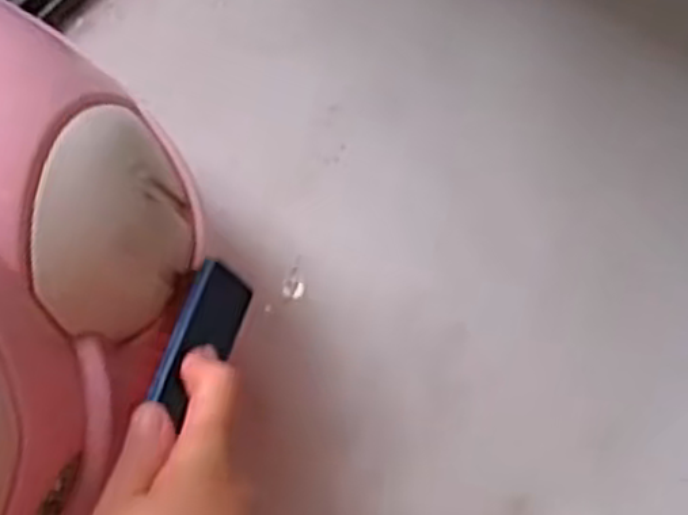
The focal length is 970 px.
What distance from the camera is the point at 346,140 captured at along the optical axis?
1.749 ft

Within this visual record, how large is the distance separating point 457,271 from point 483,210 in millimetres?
36

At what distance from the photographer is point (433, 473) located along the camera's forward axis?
507 millimetres

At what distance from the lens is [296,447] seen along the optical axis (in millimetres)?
510

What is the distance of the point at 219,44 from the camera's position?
54.4 centimetres

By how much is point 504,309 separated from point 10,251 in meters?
0.244

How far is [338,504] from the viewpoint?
19.86 inches

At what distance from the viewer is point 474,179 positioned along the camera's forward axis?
52.7 cm

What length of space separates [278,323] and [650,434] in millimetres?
204

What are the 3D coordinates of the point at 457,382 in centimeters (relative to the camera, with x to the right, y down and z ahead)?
(6.0, 6.7, 51.4)

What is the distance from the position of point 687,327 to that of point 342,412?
18.9cm

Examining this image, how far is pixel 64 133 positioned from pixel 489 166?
0.223 m

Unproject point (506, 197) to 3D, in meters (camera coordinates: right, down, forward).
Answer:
(0.088, -0.033, 0.525)

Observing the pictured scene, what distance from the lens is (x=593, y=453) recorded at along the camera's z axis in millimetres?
497

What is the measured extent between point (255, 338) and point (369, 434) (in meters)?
0.076

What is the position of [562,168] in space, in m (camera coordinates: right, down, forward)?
(0.118, -0.048, 0.522)

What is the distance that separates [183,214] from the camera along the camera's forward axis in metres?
0.429

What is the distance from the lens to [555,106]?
0.529 metres
